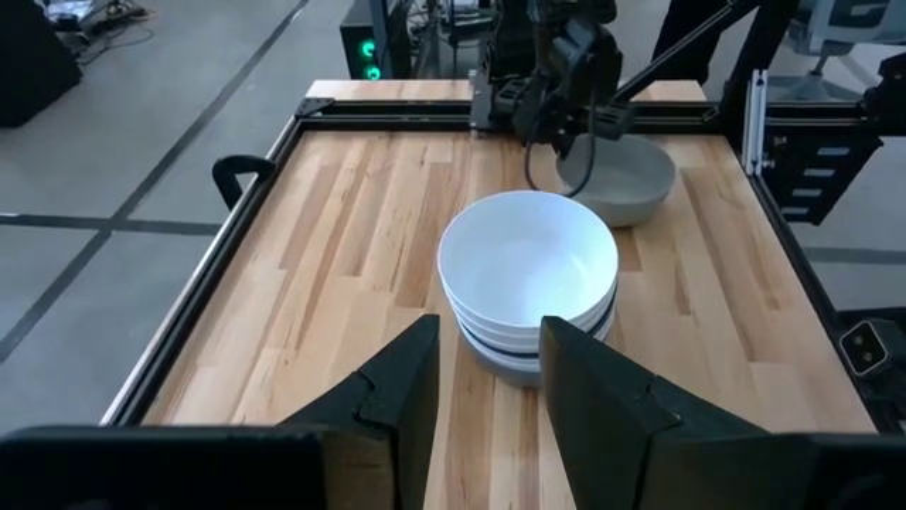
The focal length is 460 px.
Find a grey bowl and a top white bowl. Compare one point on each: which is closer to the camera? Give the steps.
Grey bowl: at (624, 193), depth ≈ 59.6 cm
Top white bowl: at (527, 254), depth ≈ 43.6 cm
Depths: 43.6 < 59.6
Closer to the camera: top white bowl
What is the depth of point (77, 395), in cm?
141.6
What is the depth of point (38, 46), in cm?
265.3
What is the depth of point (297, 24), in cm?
339.5
